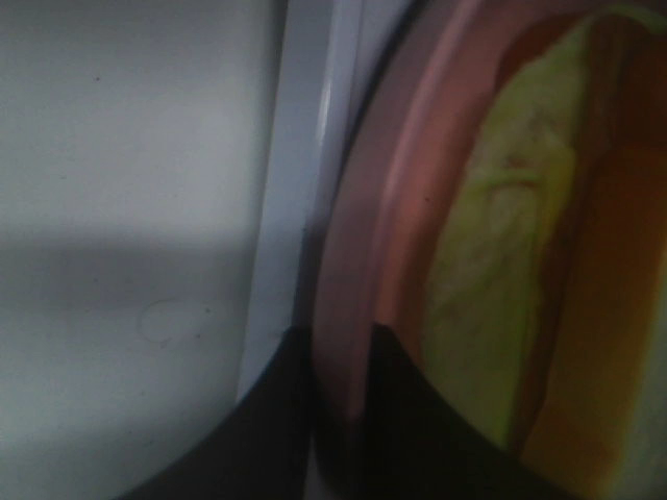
Guess how far the spot at pixel (241, 102) is from the lens. I need it in m. Digits only. -> 0.160
Which is farther out, the spot at pixel (314, 377) or the spot at pixel (136, 71)? -> spot at pixel (136, 71)
How far off is the spot at pixel (203, 126) from whoever took this picture in m? Digits only. -> 0.155
Need depth of the spot at pixel (46, 234) from the camera. I need it in m. Digits only. -> 0.138
what depth is the spot at pixel (199, 203) at
I need it in m. Digits only. -> 0.157
how far away is the spot at pixel (168, 248) from the camera in this shot
I need it in m. Digits only. -> 0.154
